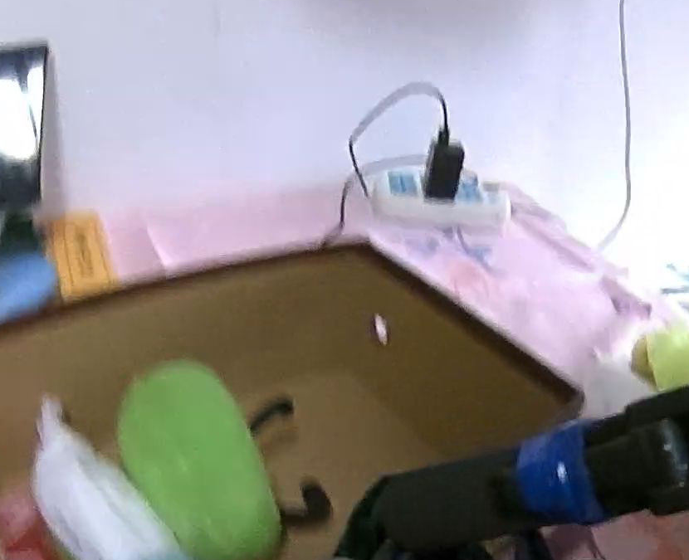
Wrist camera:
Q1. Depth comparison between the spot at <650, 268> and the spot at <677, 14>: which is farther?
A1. The spot at <650, 268>.

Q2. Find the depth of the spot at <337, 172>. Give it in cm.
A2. Around 80.9 cm.

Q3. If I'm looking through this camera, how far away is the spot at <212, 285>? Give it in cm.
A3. Around 38.8 cm.

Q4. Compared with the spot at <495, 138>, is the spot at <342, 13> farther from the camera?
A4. Nope.

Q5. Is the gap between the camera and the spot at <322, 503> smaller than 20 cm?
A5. Nope.

